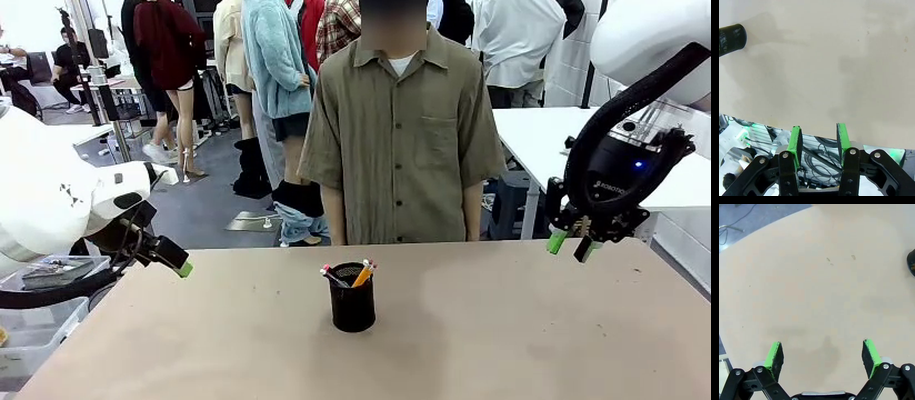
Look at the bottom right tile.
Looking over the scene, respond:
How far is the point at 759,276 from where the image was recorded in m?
0.321

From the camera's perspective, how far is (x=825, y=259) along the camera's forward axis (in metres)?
0.322

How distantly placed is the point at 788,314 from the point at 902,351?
0.269 m

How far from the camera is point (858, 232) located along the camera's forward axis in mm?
330

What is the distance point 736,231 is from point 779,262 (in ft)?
4.765

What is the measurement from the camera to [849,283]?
311mm

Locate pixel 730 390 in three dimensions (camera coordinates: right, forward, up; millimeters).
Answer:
(-55, 70, -56)

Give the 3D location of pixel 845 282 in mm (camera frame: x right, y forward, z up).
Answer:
(61, 312, 42)

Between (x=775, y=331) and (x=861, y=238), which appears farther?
(x=861, y=238)

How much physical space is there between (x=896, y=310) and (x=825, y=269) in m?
0.184

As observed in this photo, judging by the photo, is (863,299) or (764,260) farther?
(764,260)

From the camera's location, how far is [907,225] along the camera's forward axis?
13.11 inches

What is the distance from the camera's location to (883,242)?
0.325m

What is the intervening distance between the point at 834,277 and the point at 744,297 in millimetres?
211

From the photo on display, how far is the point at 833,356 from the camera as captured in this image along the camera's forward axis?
29.0 cm

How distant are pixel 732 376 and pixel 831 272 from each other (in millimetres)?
277

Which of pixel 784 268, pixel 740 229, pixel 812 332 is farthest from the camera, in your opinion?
pixel 740 229

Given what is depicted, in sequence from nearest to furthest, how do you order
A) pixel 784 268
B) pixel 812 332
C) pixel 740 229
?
1. pixel 812 332
2. pixel 784 268
3. pixel 740 229

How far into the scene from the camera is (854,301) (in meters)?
0.305

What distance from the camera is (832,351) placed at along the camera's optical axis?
0.291 metres

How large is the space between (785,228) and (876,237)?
23.1 cm

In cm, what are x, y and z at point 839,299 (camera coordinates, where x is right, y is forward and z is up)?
(4.8, 30.7, 0.6)

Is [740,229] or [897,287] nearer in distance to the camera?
[897,287]
